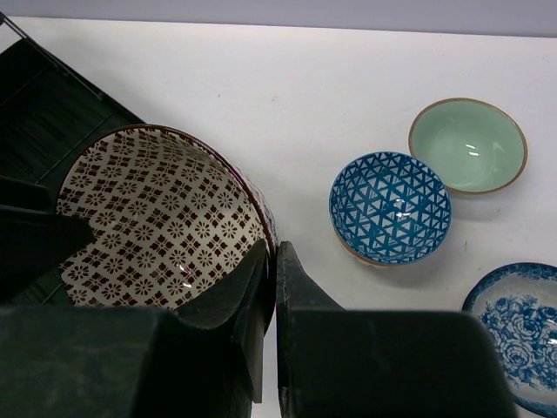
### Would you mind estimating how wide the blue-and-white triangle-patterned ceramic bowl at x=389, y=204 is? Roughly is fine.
117 millimeters or so.

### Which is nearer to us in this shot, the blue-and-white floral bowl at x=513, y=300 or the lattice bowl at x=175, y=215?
The lattice bowl, it seems.

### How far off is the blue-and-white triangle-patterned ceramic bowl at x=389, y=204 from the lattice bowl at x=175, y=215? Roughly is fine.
About 258 millimeters apart.

